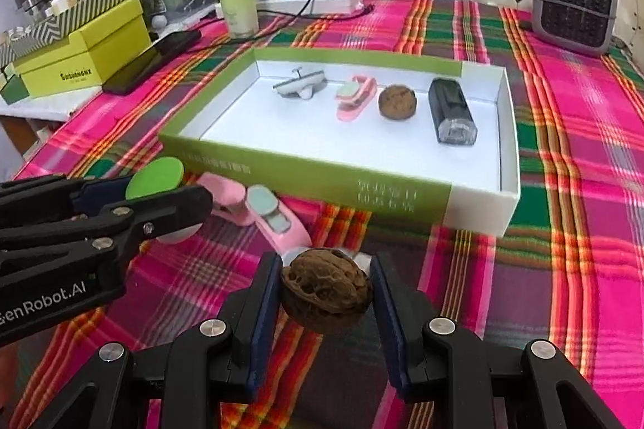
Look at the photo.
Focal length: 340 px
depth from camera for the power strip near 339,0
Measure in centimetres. 45.5
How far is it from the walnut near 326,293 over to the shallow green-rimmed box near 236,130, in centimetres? 20.5
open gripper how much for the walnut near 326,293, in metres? 0.027
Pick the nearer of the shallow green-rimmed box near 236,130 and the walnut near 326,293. walnut
